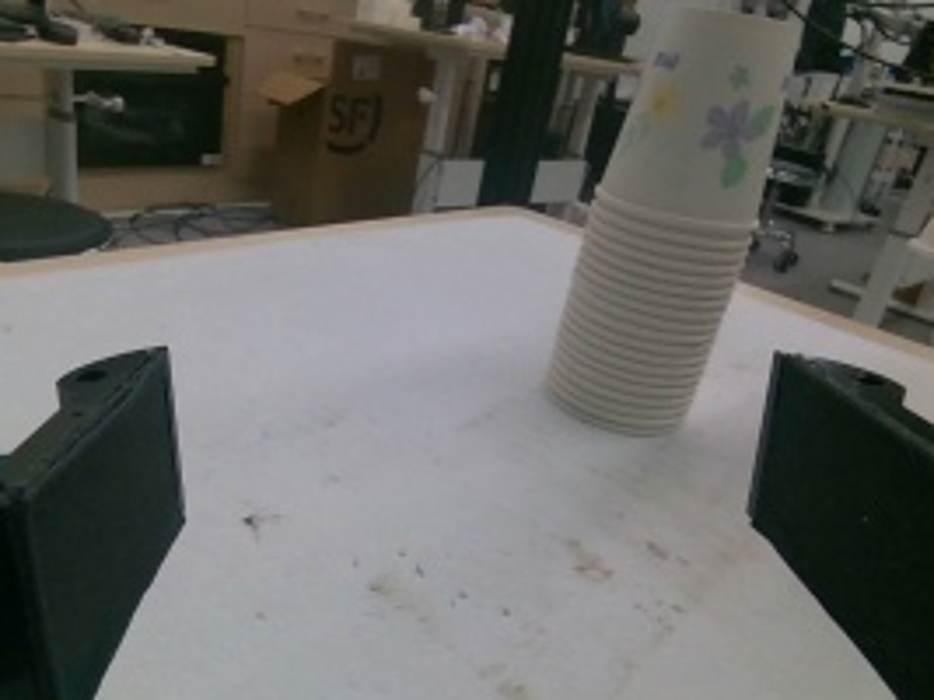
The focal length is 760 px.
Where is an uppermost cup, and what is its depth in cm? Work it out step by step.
Pixel: (690, 159)
Endpoints: (639, 93), (774, 129)
Size in pixels = √((774 - 639)² + (129 - 93)²) = 140 px
True size ≈ 5.6 cm
Depth = focal length · true size / size in pixels = 760 · 5.6 / 140 = 30.4 cm
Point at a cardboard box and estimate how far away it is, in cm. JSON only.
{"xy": [351, 131], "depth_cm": 265.6}
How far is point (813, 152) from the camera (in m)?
4.10
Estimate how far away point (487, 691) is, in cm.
20.7
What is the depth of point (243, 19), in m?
2.73
